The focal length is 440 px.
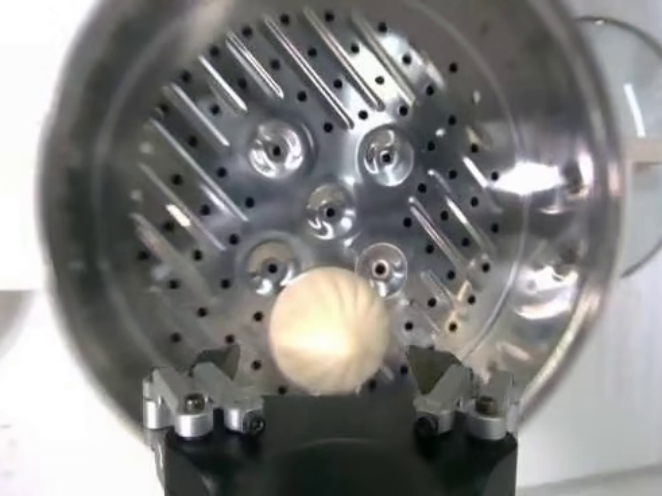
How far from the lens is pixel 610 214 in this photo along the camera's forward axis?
0.891ft

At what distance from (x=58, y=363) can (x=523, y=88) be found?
448 mm

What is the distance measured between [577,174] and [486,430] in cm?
20.1

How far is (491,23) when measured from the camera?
0.265 meters

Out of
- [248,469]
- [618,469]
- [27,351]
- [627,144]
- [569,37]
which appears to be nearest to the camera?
[248,469]

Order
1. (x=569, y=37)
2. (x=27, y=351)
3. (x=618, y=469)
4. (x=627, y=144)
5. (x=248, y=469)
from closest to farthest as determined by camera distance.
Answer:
(x=248, y=469) → (x=569, y=37) → (x=27, y=351) → (x=627, y=144) → (x=618, y=469)

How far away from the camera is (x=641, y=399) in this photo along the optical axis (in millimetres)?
582

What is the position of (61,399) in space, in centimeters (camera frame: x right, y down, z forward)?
(-25.8, 14.5, 40.3)

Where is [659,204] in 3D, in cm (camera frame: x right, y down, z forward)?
(40.0, -5.3, 56.0)

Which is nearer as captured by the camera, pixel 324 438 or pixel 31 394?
pixel 324 438

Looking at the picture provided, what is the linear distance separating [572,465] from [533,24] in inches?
20.95

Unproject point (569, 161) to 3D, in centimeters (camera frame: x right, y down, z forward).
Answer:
(14.9, -5.4, 28.5)

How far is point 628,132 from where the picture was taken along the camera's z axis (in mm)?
540

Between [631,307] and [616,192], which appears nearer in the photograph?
[616,192]

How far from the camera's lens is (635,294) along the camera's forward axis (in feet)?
1.853

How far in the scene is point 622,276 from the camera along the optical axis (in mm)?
556

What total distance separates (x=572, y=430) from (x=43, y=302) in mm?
613

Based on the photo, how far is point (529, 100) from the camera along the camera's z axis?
0.939 feet

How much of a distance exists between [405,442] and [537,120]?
233mm

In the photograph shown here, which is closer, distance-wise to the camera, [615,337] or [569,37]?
[569,37]

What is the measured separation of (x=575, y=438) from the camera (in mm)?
560

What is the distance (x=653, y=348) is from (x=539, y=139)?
0.440 metres

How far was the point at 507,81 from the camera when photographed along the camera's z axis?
0.942 feet
